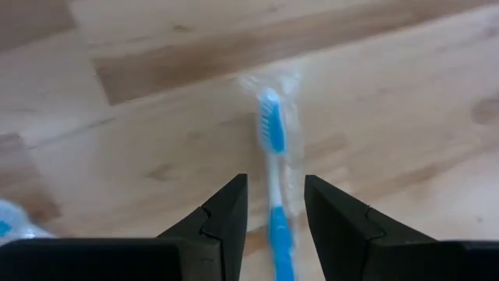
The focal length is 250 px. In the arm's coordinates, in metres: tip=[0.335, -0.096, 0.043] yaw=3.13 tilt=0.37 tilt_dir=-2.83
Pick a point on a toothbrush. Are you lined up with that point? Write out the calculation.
Toothbrush: at (270, 126)
Spot straight below the gripper: (250, 166)
Offset right in the picture ~ 0.010 m
Offset up in the picture ~ 0.022 m
Picture right, in the arm's axes = (cos(yaw), sin(yaw)) = (cos(3.13), sin(3.13)) = (-1.000, 0.012)
Picture up, in the arm's axes = (-sin(yaw), cos(yaw)) = (-0.012, -1.000)
Move = offset right * picture right + offset up * picture up = 0.010 * (-1.000, 0.012) + 0.022 * (-0.012, -1.000) = (-0.010, -0.022) m
New position = tip + move = (0.335, -0.096) + (-0.010, -0.022) = (0.325, -0.118) m
Length of the move = sqrt((-0.010)**2 + (-0.022)**2) = 0.024 m
Lined up (within 0.02 m)? 0.024 >= 0.02, so no
